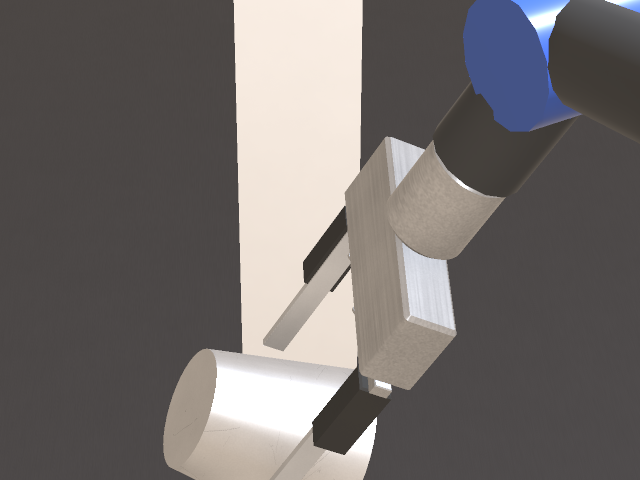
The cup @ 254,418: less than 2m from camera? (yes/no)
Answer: yes
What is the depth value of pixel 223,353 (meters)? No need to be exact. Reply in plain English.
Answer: Estimated at 0.9m.
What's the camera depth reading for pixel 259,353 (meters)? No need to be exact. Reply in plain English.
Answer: Around 1.6m.
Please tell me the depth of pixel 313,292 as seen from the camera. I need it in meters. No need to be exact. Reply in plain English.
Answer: Looks like 0.9m.
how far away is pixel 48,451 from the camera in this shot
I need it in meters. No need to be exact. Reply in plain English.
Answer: 2.5m.
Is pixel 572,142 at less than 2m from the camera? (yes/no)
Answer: no
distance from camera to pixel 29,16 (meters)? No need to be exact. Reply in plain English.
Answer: The camera is 3.6m from pixel 29,16.
